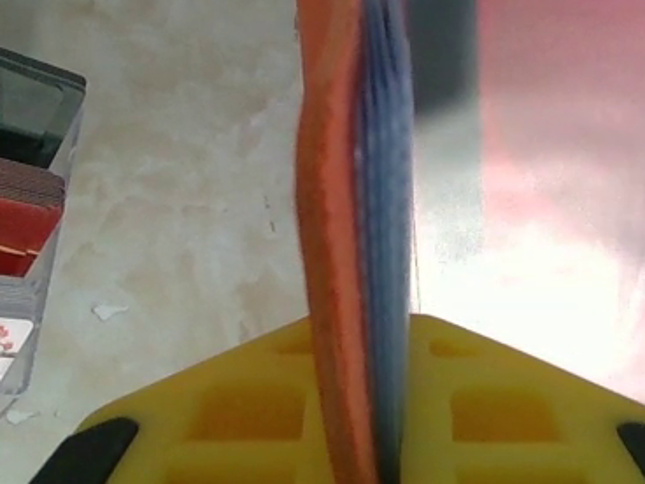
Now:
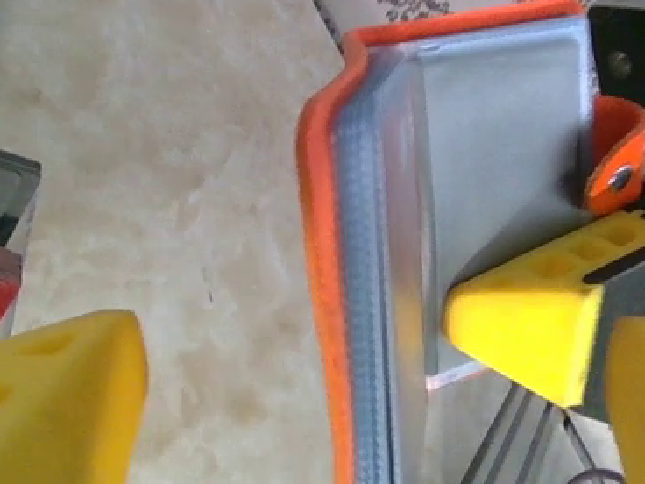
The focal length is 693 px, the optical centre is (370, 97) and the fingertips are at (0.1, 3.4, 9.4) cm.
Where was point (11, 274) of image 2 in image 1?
[52, 198]
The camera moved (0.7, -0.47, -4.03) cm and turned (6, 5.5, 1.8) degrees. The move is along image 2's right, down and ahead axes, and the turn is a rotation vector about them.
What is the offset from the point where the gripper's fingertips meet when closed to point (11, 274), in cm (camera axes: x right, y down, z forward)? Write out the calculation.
In image 1: (52, 198)
Lens distortion: small
With the camera's turn undone = (52, 198) rotated by (-6, -5.5, -1.8) degrees = (-36, 293)
Disparity in x = -36 - 11 = -47 px
Pixels from centre = -36 - 370 = -406 px
Depth = (focal length * move right - pixels from centre * move ahead) / disparity = (693 * 0.7 - (-406) * (-4.03)) / (-47) = (485.1 - 1636.18) / (-47) = -1151.08 / (-47) = 24.5 cm
Right of the camera ≈ -12.9 cm
Down from the camera ≈ 6.3 cm
From the fingertips = (right, down, depth) - fingertips = (-12.9, 6.3, 24.5) - (0.1, 3.4, 9.4) = (-13.0, 2.9, 15.1) cm
Is that point where the fingertips would close? no
